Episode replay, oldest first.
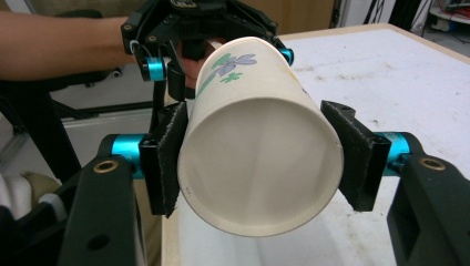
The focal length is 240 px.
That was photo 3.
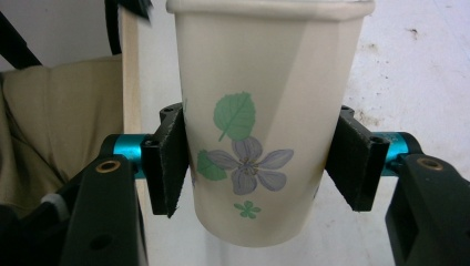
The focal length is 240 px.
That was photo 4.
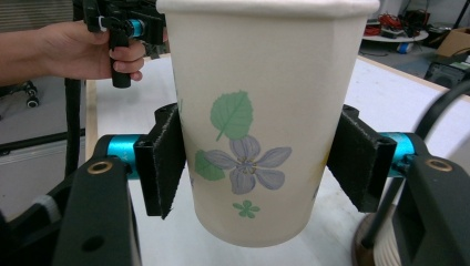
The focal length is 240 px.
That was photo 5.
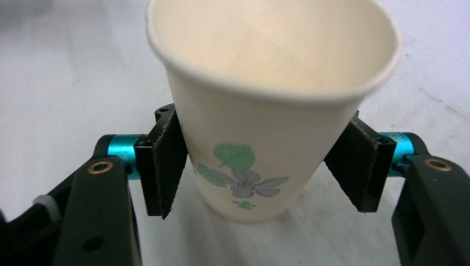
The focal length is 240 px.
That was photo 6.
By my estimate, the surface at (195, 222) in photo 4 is 160 millimetres from the camera.
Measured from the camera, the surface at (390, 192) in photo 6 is 118 millimetres away.
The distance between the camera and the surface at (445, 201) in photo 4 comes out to 55 millimetres.
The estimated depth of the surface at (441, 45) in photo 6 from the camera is 190 millimetres.
